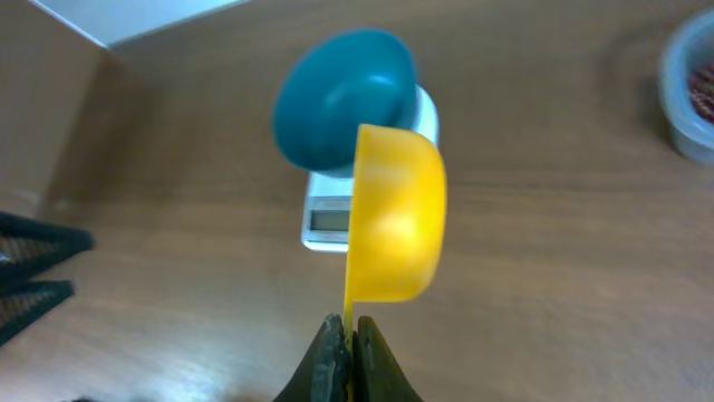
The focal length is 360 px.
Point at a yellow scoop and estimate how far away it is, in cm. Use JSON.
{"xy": [397, 216], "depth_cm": 9.9}
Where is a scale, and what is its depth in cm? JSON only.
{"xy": [328, 199], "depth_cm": 44.1}
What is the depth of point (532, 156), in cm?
37.3
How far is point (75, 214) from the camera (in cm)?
73.0
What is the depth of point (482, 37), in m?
0.446
